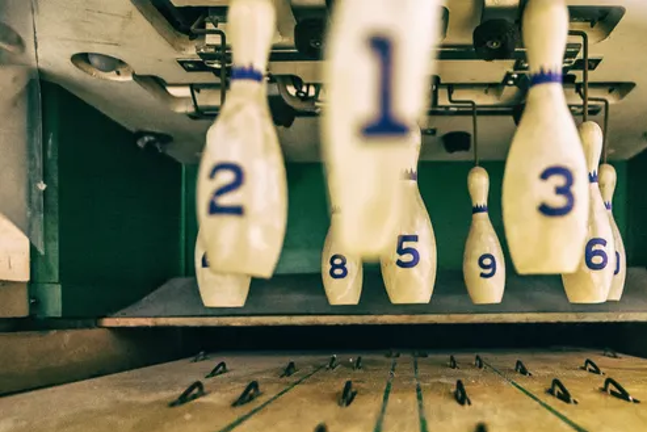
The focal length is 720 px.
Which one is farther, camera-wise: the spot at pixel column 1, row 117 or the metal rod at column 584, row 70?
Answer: The spot at pixel column 1, row 117 is further away.
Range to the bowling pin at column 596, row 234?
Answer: Looks like 59.3 cm.
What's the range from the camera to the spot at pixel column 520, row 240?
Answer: I'd estimate 47.8 cm.
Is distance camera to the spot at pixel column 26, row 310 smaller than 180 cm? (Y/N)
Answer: Y
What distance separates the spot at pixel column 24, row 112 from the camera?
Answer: 73.5 cm from the camera.
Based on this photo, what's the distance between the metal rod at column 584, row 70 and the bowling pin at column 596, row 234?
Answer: About 13.7 cm.
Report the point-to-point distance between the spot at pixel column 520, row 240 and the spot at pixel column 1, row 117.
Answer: They're about 52.6 cm apart.
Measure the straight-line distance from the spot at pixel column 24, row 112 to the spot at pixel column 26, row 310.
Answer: Approximately 24.1 cm.
